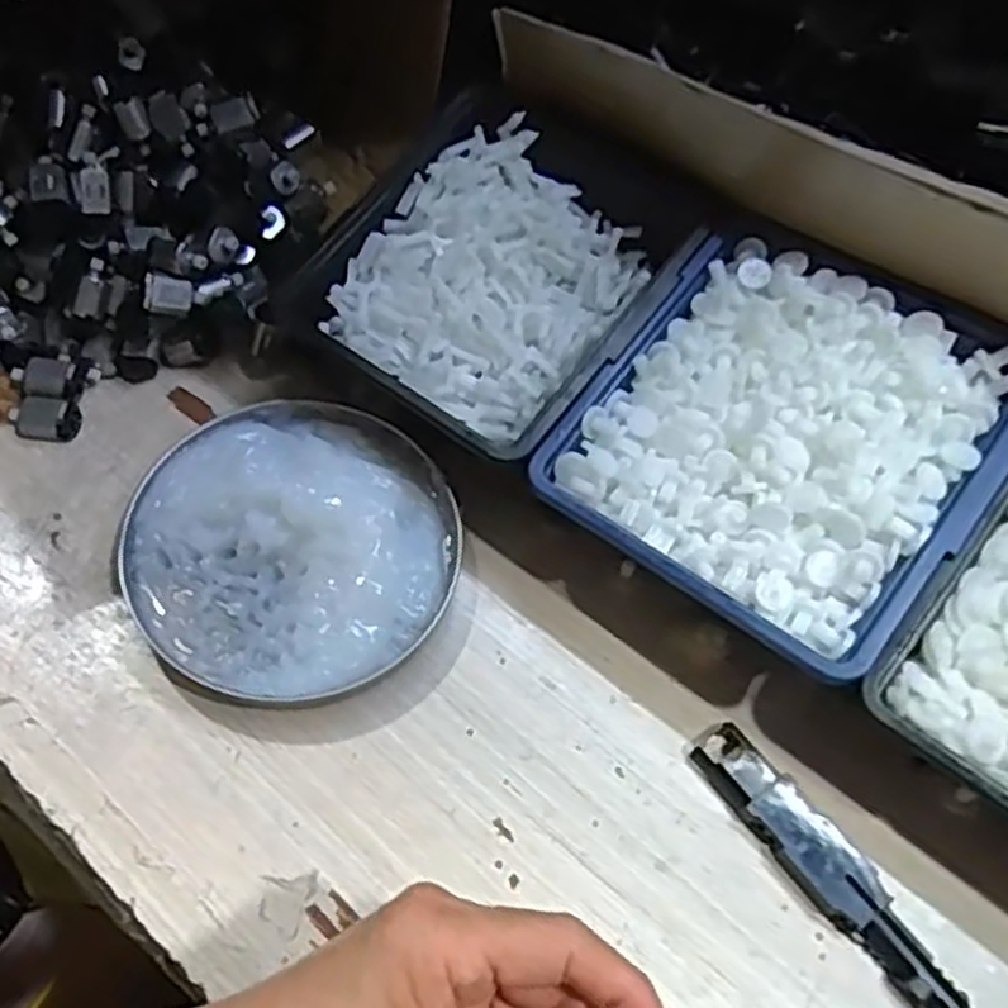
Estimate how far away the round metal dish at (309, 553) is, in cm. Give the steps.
Edge pixels: (114, 553), (463, 553)
Actual span ≈ 15.4 cm
Span in pixels = 463 - 114 = 349 px
Focal length ≈ 940 px
Depth = focal length × actual span / span in pixels = 940 × 15.4 / 349 = 41.5 cm
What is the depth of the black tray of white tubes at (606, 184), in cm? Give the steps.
Edge pixels: (626, 145), (399, 402)
Actual span ≈ 16.0 cm
Span in pixels = √((626 - 399)² + (402 - 145)²) = 343 px
Depth = focal length × actual span / span in pixels = 940 × 16.0 / 343 = 43.8 cm
